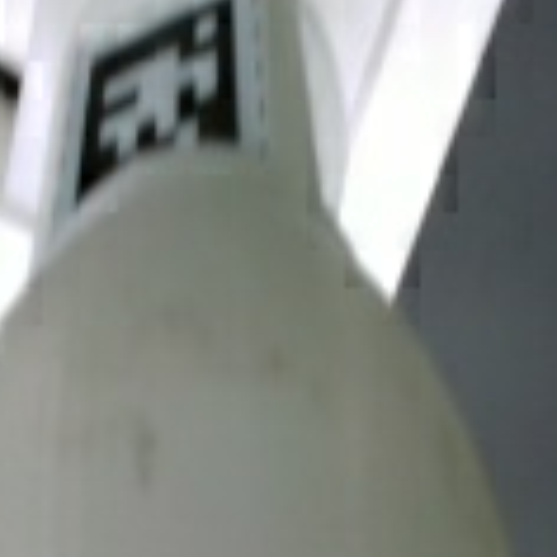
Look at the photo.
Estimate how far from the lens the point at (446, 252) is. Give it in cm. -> 22.6 cm.
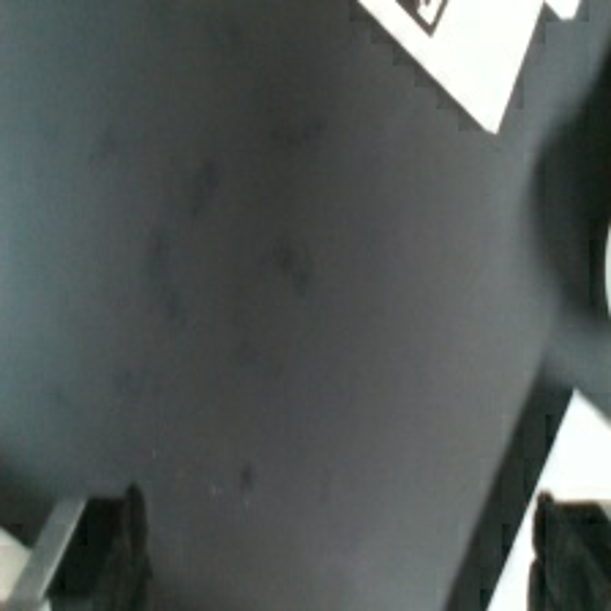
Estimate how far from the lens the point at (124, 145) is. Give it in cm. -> 17.4 cm.
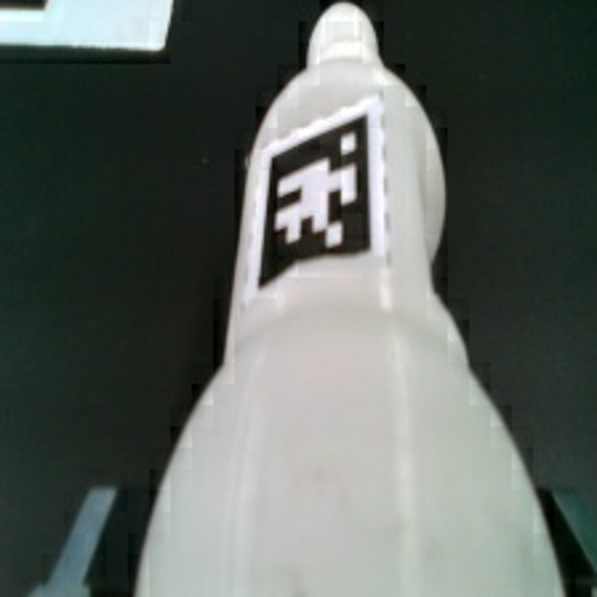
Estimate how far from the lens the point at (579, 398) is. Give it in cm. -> 10.6 cm.
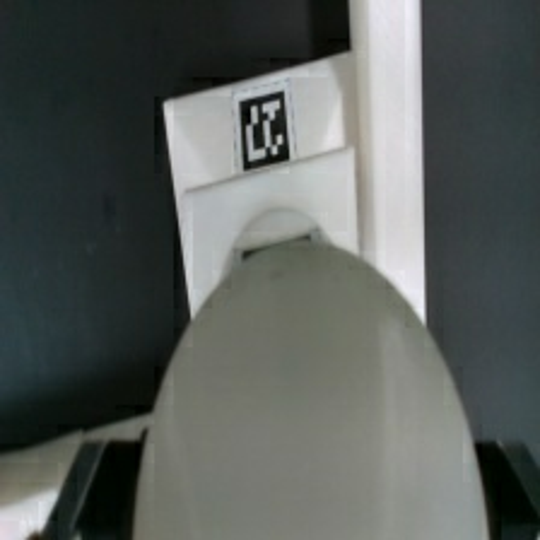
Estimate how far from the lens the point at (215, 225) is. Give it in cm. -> 12.6 cm.
